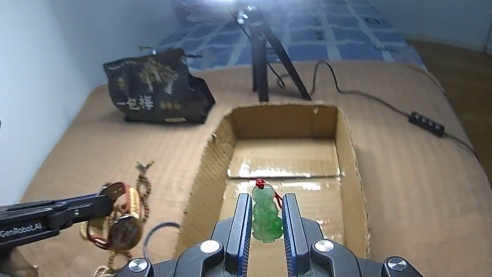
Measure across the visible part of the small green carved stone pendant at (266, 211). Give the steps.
Actual size ≈ 3.3 cm
Endpoints: (265, 182), (268, 243)
Apparent size = √((268 - 265)² + (243 - 182)²) = 61 px
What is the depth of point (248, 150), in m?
0.36
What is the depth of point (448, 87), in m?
0.97
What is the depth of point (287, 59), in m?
0.39
